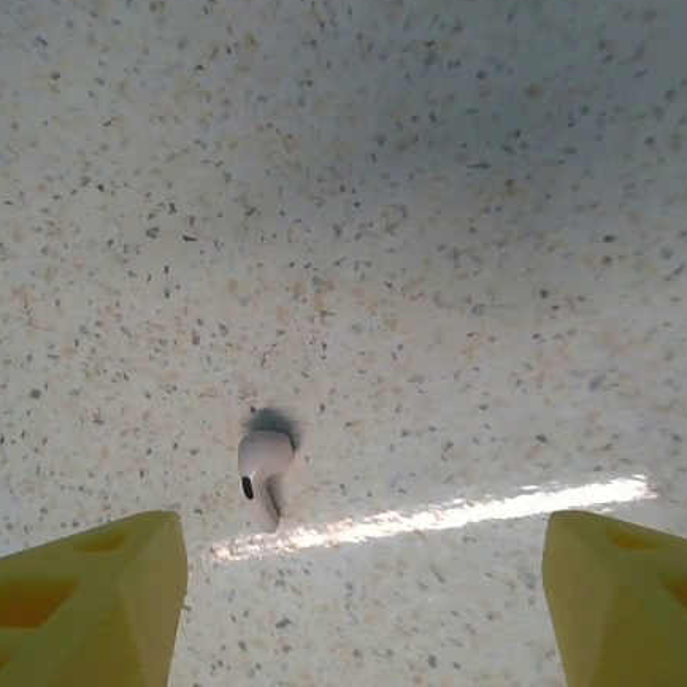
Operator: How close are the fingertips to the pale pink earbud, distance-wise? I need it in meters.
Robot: Approx. 0.091 meters
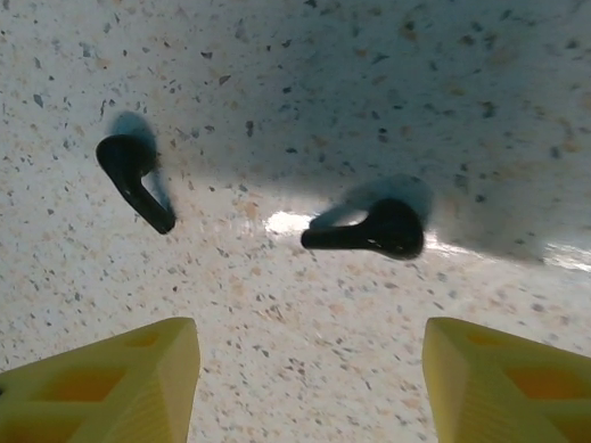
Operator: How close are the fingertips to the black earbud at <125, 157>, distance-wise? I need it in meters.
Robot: Approx. 0.072 meters
